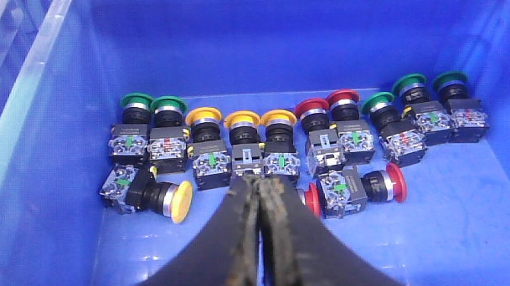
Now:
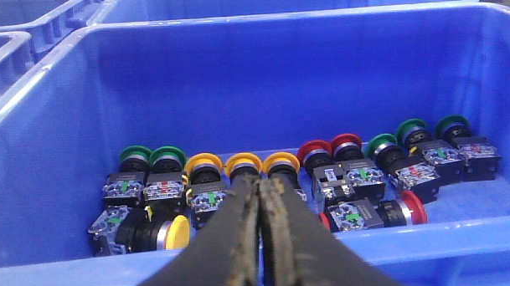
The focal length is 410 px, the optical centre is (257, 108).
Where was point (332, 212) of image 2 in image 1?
[322, 181]
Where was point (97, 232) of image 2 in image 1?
[108, 193]
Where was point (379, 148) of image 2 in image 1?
[375, 107]
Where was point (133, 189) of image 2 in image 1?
[137, 145]
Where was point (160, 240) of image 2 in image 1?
[166, 204]
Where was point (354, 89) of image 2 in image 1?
[360, 44]
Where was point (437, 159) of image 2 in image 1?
[428, 124]
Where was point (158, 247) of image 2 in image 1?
[164, 209]
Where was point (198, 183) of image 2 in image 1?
[199, 141]
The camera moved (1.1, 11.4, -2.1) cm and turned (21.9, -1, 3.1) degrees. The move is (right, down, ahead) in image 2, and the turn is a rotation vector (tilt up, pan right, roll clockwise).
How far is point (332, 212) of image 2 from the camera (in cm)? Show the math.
Same point in image 1: (322, 181)
Lens distortion: small
Without the rotation = (322, 181) rotated by (-21.9, 1, -3.1) degrees = (350, 360)
Parallax in y = 360 − 212 = 148 px
Pixels from centre = 360 − 108 = 252 px
Depth = (focal length × move down − pixels from centre × move ahead) / parallax = (410 × 11.4 − 252 × (-2.1)) / 148 = (4674 − (-529.2)) / 148 = 5203.2 / 148 = 35.2 cm
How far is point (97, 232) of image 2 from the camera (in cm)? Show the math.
Same point in image 1: (108, 193)
Lens distortion: small
Without the rotation = (108, 193) rotated by (-21.9, 1, -3.1) degrees = (101, 389)
Parallax in y = 389 − 232 = 157 px
Pixels from centre = 389 − 108 = 281 px
Depth = (focal length × move down − pixels from centre × move ahead) / parallax = (410 × 11.4 − 281 × (-2.1)) / 157 = (4674 − (-590.1)) / 157 = 5264.1 / 157 = 33.5 cm
